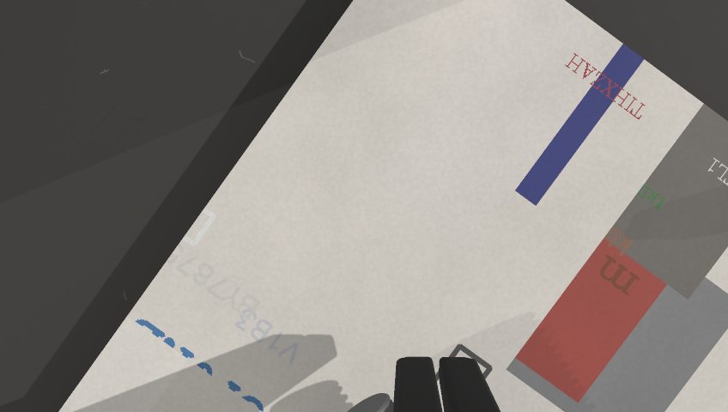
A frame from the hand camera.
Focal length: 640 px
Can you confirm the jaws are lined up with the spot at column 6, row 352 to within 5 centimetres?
No.
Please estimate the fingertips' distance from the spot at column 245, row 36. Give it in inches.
About 3.4 inches.
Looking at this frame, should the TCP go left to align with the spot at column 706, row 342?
No.
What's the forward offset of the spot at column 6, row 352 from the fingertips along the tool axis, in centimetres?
About 4.3 centimetres.
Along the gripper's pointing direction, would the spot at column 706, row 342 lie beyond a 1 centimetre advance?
Yes.
